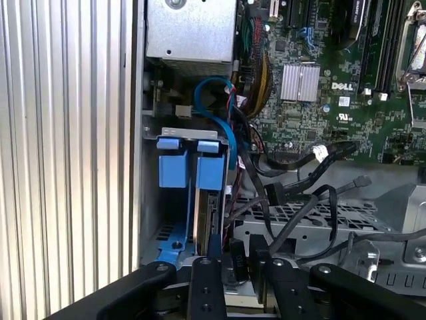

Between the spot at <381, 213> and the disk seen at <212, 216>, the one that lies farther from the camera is the spot at <381, 213>.
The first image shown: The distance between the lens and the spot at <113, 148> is 371 mm.
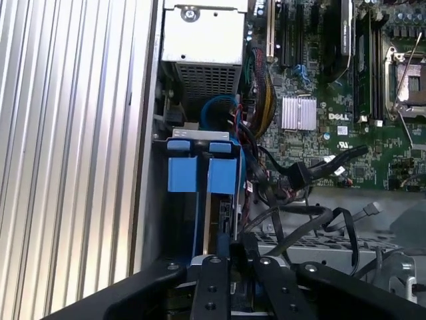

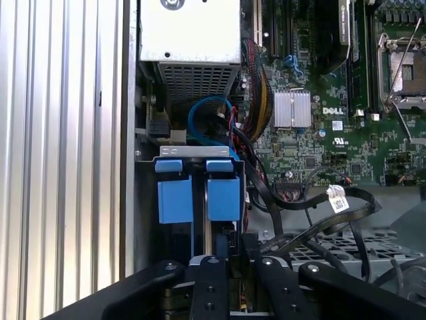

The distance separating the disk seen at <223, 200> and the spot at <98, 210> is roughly 205 mm.
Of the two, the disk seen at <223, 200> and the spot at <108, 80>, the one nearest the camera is the disk seen at <223, 200>.
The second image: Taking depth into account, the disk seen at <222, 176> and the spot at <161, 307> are 111 mm apart.
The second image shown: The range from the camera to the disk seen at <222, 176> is 200 mm.
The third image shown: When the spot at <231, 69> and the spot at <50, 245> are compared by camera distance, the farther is the spot at <50, 245>.
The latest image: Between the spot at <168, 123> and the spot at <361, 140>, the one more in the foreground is the spot at <168, 123>.
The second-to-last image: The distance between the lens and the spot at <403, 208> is 338 mm.
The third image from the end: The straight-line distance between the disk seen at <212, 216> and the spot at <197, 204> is 16 mm.
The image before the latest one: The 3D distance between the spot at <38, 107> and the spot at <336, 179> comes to 417 mm.
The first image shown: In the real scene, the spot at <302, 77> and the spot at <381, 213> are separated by 185 mm, point to point.
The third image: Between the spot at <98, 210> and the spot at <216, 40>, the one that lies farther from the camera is the spot at <98, 210>.
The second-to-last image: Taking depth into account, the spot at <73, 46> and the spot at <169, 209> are 286 mm apart.
